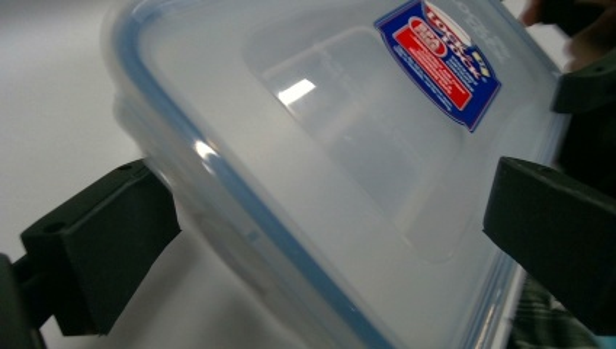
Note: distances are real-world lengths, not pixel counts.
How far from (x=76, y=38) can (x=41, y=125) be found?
1.79 inches

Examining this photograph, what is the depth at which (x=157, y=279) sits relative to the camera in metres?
0.114

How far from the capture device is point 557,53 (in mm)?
358

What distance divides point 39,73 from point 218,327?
123 mm

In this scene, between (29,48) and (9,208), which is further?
(29,48)

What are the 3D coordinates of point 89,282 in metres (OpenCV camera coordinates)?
(-0.042, 0.021, 0.060)

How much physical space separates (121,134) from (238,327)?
9.0cm

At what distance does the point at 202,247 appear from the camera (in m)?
0.112

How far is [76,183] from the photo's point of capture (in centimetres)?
11.5

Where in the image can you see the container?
(313,167)

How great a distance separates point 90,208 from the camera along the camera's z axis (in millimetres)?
62

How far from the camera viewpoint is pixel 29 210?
10.6cm

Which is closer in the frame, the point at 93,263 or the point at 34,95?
the point at 93,263

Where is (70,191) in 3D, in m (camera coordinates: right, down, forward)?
(-0.086, 0.006, 0.114)

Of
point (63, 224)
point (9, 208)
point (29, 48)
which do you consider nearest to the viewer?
point (63, 224)

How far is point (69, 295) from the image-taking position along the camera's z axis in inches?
2.30

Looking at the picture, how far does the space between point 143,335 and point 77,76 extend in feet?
0.350

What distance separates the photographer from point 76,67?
13.2 cm
